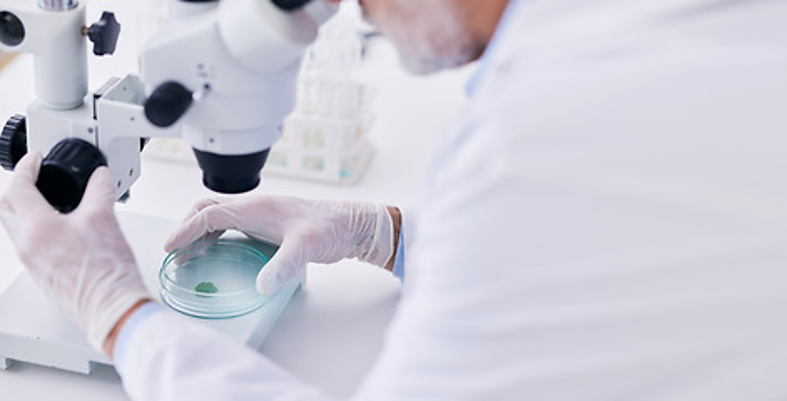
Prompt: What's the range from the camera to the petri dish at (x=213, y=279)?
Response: 135.1 cm

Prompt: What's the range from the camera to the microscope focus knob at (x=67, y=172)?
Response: 126.5 cm

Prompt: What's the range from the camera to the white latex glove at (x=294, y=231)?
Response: 136.7 cm

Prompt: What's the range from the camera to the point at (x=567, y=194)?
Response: 99.8 cm

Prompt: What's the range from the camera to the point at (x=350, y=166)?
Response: 160.8 cm

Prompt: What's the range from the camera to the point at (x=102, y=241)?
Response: 124.9 cm

